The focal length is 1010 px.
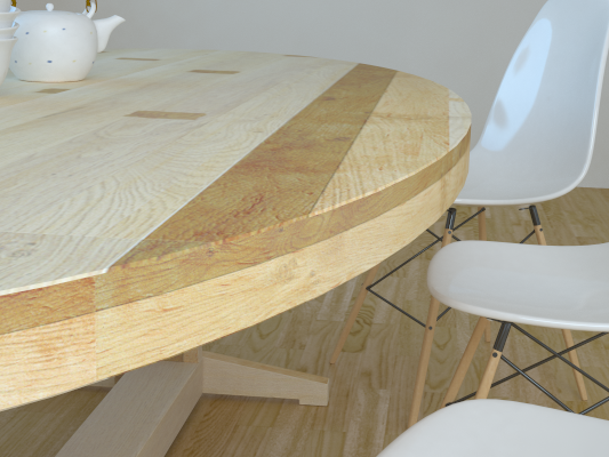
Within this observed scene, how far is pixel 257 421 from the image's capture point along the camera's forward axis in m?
2.14

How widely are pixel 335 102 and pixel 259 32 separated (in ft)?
11.1

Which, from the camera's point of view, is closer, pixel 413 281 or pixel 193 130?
pixel 193 130

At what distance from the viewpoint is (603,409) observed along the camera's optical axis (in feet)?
7.25

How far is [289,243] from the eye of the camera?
73 cm

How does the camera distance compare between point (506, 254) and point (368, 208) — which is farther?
point (506, 254)

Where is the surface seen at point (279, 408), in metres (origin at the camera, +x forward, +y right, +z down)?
(2.20, -0.05, 0.38)

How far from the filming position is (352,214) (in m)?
0.81

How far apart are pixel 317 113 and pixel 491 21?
3461 mm

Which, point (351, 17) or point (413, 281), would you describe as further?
point (351, 17)

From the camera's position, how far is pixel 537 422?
1.01 m

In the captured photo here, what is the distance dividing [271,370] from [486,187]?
2.09 feet

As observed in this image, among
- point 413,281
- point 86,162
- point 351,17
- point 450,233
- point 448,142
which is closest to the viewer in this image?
point 86,162

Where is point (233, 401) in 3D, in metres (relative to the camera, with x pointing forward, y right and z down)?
(2.23, -0.15, 0.37)

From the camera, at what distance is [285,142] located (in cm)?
108

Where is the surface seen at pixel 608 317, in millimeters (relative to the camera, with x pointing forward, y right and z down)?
(1378, 418, 122)

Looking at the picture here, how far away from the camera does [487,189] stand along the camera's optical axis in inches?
90.6

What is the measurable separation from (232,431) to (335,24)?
2954 mm

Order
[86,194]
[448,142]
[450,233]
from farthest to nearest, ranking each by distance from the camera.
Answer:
[450,233] > [448,142] > [86,194]

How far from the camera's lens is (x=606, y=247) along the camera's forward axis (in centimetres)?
168

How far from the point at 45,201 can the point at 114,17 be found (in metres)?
0.98

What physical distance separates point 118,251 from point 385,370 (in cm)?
184

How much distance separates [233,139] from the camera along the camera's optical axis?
1090mm
